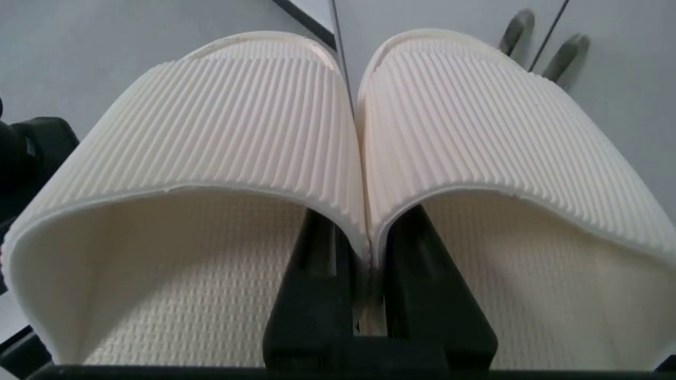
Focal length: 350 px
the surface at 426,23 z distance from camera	0.367m
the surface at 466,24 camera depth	0.326m
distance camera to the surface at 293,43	0.171m
